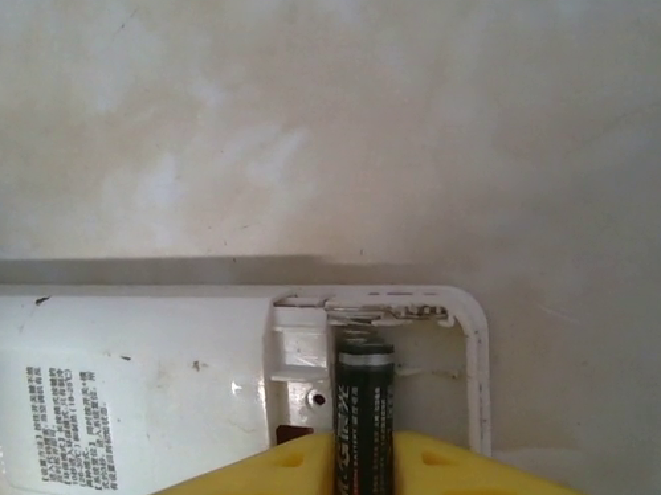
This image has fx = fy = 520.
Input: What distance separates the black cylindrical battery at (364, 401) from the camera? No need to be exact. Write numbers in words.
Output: three inches
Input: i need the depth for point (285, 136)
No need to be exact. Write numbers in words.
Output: four inches
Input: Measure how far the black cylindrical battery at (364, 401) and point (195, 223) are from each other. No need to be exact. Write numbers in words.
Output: two inches
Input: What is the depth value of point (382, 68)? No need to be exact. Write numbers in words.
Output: four inches
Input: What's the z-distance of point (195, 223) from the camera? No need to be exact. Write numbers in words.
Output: four inches
